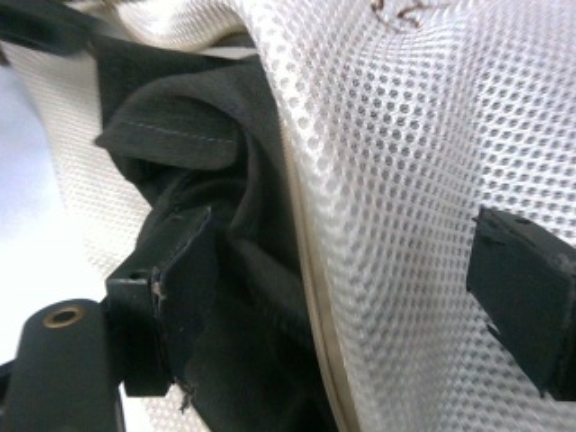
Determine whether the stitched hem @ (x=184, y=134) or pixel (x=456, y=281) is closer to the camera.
Pixel (x=456, y=281)

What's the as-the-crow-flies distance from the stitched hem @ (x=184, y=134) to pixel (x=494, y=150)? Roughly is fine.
118mm

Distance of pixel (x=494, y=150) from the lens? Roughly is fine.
125mm

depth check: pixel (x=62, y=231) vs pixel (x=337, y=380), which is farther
Pixel (x=62, y=231)

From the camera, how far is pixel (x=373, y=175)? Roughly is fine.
99mm

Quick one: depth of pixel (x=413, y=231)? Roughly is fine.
103mm

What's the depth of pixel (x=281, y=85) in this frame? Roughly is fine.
93mm

